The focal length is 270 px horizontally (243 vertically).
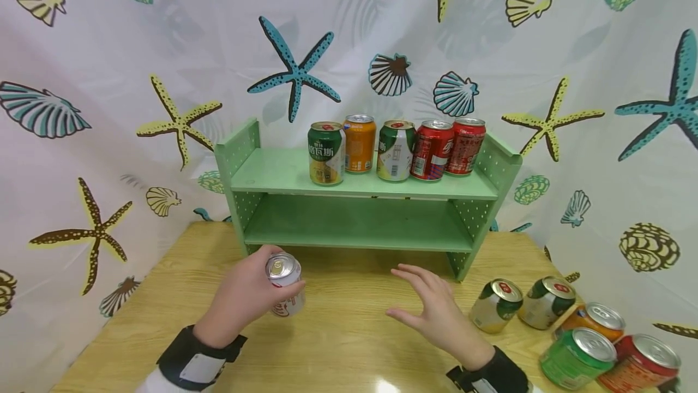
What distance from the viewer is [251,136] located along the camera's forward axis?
0.62m

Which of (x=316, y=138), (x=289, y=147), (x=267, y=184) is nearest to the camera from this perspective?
(x=316, y=138)

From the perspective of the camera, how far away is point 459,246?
0.58 meters

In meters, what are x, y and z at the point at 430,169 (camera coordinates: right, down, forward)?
(0.154, -0.054, 0.509)

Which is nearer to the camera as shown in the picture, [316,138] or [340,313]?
[316,138]

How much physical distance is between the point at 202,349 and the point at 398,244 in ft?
1.31

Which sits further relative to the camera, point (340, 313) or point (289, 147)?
point (289, 147)

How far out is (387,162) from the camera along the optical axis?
19.50 inches

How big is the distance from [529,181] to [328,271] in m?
0.57

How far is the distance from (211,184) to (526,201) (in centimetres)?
84.2

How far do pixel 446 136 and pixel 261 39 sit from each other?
402 mm

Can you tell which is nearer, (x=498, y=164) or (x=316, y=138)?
(x=316, y=138)

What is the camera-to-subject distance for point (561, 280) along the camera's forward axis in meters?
0.52

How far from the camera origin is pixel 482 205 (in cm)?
56.3

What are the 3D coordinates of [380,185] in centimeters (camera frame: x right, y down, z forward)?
(6.3, -2.2, 51.7)

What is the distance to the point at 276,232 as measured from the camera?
61.5 cm

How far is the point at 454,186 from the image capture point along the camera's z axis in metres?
0.52

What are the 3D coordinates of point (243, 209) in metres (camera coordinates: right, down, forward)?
(-0.226, 0.032, 0.594)

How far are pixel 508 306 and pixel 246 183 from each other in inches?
20.72

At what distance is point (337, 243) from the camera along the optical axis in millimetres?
582

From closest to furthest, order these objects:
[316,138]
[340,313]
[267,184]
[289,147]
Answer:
[316,138]
[267,184]
[340,313]
[289,147]

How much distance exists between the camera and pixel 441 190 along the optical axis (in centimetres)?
51.4

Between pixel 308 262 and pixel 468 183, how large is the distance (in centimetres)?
42.7
